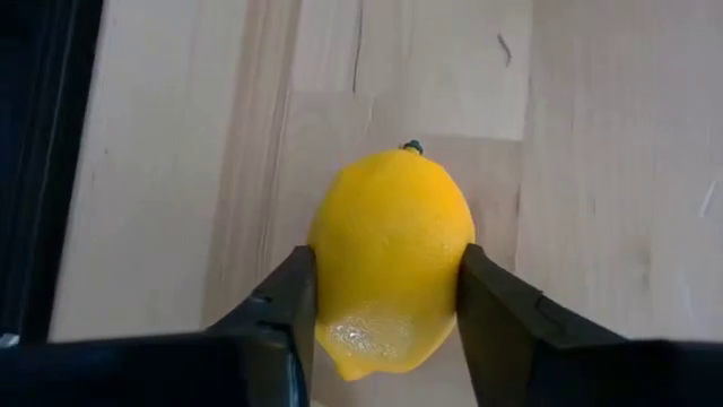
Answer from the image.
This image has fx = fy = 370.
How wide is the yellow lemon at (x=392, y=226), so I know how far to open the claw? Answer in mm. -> Around 39 mm, I'd say.
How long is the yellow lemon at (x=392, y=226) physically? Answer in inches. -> around 2.5 in
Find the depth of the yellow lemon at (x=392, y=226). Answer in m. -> The depth is 0.098 m.
